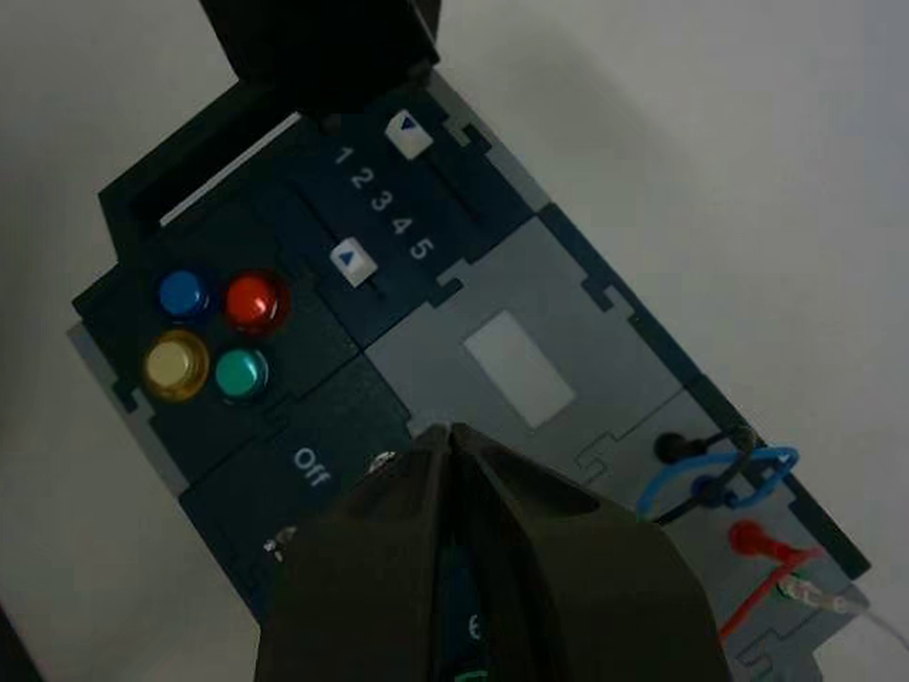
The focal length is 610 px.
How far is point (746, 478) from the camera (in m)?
0.247
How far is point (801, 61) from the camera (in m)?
0.354
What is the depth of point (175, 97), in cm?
39.7
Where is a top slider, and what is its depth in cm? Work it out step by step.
Pixel: (408, 132)
Opposite edges: (392, 119), (423, 152)
Apparent size = √((423 - 392)² + (152 - 119)²) = 45 px
Real size ≈ 2.1 cm
Depth = focal length × real size / apparent size = 610 × 2.1 / 45 = 28.5 cm
